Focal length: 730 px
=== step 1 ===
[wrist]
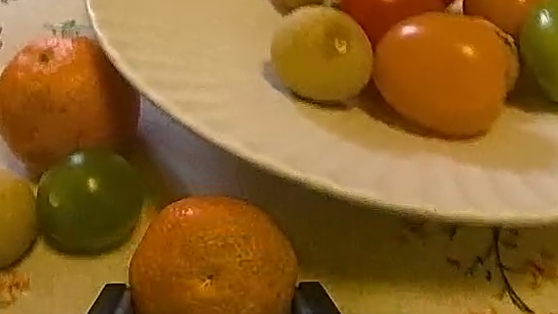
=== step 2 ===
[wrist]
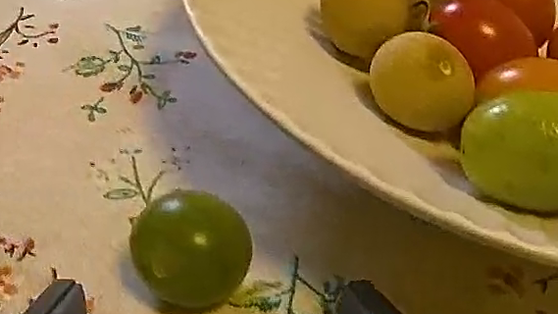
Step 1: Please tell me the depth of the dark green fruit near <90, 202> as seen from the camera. 18.1cm
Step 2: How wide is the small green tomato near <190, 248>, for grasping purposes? 2.6cm
